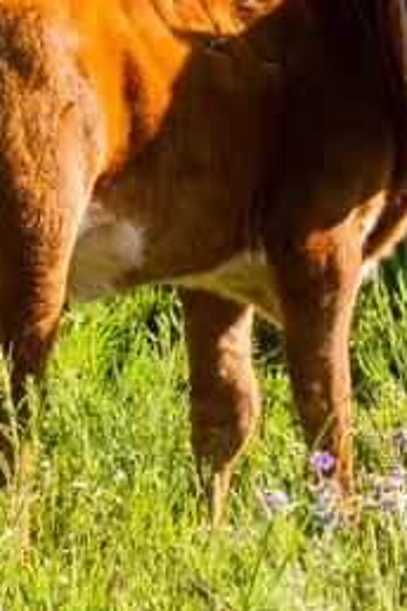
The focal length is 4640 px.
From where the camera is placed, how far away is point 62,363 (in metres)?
12.9

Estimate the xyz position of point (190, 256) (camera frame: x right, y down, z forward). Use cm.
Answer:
(-3, -12, 1160)

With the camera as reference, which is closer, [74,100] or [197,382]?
[74,100]

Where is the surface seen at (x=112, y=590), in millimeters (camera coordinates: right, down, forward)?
(-198, 619, 10084)

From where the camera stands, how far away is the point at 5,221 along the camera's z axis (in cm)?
1031

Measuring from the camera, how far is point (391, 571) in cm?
964

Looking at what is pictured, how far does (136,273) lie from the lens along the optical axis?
37.5 ft

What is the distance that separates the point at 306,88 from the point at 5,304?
1824mm

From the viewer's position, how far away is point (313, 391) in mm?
11836

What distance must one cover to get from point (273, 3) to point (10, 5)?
217 centimetres

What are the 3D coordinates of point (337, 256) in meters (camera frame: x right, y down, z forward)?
(0.34, -0.12, 11.86)

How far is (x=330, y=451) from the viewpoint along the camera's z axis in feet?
38.6

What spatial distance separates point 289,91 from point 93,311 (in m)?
2.01

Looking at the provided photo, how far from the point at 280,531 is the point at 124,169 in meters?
1.79

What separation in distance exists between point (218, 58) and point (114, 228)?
0.72 m

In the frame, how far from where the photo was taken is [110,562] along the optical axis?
9.90 meters

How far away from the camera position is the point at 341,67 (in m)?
12.3

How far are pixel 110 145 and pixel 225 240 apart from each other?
952 mm

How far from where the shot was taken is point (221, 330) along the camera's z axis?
502 inches

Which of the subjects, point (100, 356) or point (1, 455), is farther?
point (100, 356)

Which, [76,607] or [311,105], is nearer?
[76,607]
